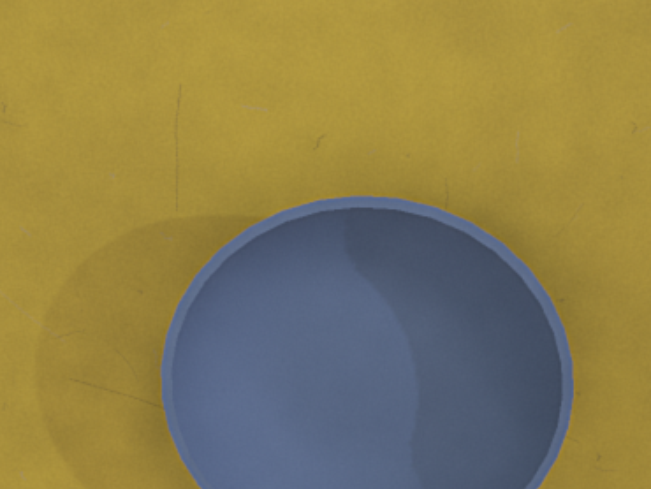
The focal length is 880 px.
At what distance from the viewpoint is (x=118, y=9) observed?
0.243m

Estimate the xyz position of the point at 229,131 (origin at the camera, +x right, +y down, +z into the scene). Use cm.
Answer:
(-2.7, -3.2, 25.1)

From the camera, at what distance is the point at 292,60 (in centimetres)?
24.4

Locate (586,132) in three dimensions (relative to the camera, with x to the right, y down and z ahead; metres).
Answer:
(0.072, -0.030, 0.244)

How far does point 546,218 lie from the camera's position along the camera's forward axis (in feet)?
0.826

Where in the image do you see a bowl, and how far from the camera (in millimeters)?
(366, 380), 266 millimeters

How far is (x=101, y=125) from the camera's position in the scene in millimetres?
253

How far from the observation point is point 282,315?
0.262 meters

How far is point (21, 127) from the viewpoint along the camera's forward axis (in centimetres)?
25.5

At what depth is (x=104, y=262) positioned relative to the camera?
26.5cm

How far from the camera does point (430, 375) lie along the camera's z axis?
0.264m
